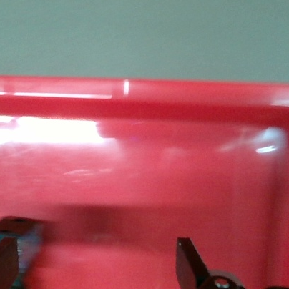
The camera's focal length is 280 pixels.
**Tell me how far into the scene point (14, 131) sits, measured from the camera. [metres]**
About 0.200 m.

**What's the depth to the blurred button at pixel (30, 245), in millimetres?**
The blurred button at pixel (30, 245) sits about 188 mm away.

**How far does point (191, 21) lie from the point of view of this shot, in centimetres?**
Close to 19.7 cm.

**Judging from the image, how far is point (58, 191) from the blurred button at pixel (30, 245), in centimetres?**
They're about 4.3 cm apart.

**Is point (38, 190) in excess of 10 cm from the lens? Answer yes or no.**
Yes

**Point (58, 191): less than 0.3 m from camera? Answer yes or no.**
Yes

